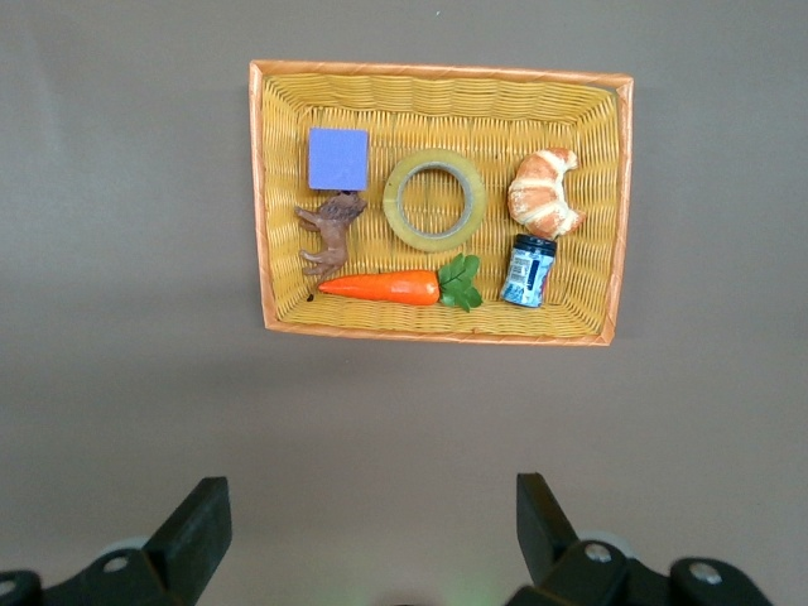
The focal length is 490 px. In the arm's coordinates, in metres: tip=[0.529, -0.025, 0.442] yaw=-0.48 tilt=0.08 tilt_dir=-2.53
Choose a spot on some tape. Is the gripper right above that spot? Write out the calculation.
Tape: at (447, 160)
Where the gripper would land: (406, 291)
Error right in the picture ~ 0.046 m
Error up in the picture ~ 0.146 m
Picture right, in the arm's axes = (cos(yaw), sin(yaw)) = (cos(-0.48), sin(-0.48)) = (0.887, -0.462)
Picture up, in the arm's axes = (-sin(yaw), cos(yaw)) = (0.462, 0.887)
Move = error right * picture right + error up * picture up = 0.046 * (0.887, -0.462) + 0.146 * (0.462, 0.887) = (0.108, 0.108) m
Target = tip + move = (0.529, -0.025) + (0.108, 0.108) = (0.637, 0.083) m
Distance to move = sqrt(0.108**2 + 0.108**2) = 0.153 m
Lined up (within 0.02 m)? 0.153 >= 0.02, so no
